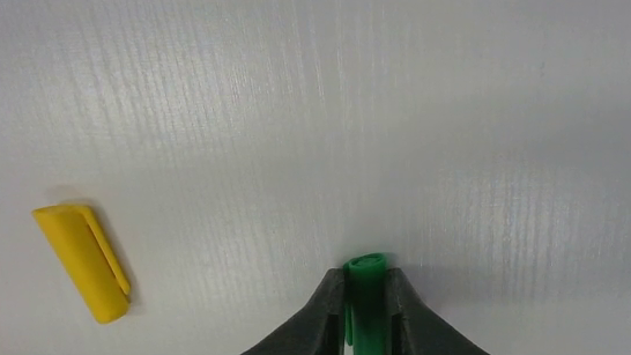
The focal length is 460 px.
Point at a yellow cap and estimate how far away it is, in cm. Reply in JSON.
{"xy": [75, 235], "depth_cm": 14.0}
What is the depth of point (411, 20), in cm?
12.0
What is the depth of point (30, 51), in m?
0.127
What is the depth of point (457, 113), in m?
0.129
